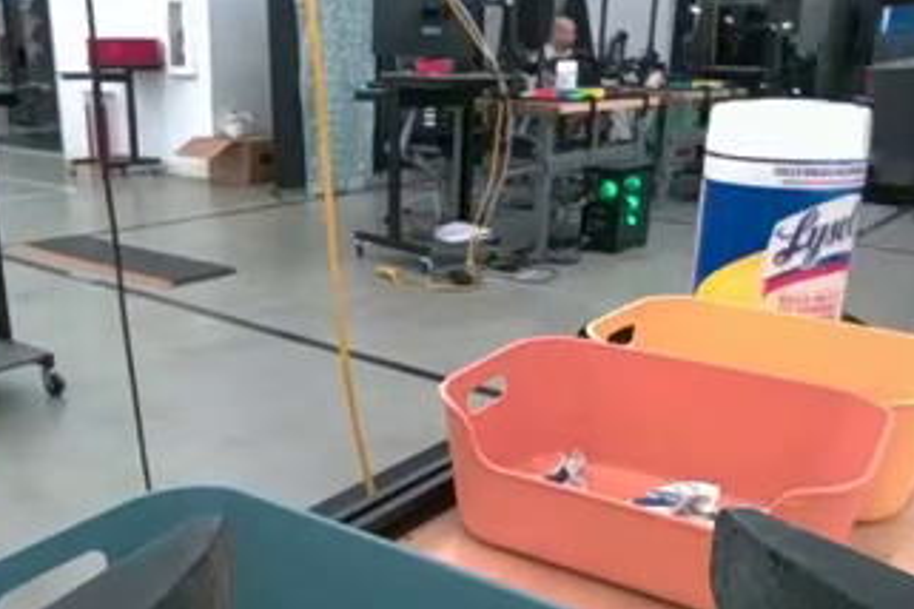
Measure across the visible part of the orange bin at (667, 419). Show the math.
Real span ≈ 19.3 cm
Opposite edges: (450, 438), (855, 516)
Span in the image = √((855 - 450)² + (516 - 438)²) = 412 px
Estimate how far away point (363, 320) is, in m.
3.162
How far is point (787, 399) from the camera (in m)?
0.498
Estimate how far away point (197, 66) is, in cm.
475.3
